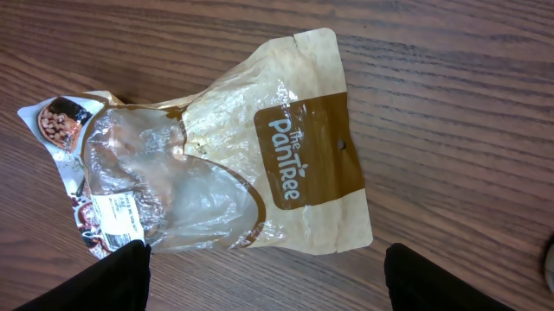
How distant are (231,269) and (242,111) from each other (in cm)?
13.2

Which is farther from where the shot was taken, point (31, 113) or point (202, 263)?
point (202, 263)

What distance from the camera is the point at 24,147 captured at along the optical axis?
0.25 metres

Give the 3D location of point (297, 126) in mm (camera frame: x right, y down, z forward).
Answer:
(14, -17, 176)

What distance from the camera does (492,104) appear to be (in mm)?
177

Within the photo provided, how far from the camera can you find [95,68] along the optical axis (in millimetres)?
225

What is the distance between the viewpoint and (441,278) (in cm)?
6.8

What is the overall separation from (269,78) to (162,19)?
0.10 m

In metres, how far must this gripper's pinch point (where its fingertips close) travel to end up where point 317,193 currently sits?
0.09

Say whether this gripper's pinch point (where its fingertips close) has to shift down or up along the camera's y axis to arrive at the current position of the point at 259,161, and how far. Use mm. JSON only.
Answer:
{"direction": "up", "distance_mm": 30}

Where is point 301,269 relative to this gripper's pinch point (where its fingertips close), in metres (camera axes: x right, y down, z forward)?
(0.021, 0.054, 0.121)

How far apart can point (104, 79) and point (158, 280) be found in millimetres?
175

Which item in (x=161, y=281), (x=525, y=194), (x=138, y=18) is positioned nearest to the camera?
(x=525, y=194)

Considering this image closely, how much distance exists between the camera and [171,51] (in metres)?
0.21

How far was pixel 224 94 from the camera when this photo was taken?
17.5 cm

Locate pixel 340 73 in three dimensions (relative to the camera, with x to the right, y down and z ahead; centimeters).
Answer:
(4.4, -5.3, 18.4)

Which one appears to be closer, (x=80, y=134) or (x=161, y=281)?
(x=80, y=134)

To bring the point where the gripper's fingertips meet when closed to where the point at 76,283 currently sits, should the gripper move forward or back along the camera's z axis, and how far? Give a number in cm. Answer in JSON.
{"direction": "back", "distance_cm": 3.0}

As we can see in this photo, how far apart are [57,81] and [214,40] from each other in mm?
143

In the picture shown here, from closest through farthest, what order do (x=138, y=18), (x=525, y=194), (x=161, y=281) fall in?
(x=525, y=194) < (x=138, y=18) < (x=161, y=281)

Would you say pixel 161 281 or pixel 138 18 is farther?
pixel 161 281

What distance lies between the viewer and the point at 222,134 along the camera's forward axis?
0.18 m

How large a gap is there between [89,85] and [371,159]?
0.23 m

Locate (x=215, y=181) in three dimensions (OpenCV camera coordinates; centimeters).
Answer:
(-3.9, 1.8, 18.4)

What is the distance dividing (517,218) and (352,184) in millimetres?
109

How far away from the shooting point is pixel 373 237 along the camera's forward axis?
0.20m

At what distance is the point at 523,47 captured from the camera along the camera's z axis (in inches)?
6.68
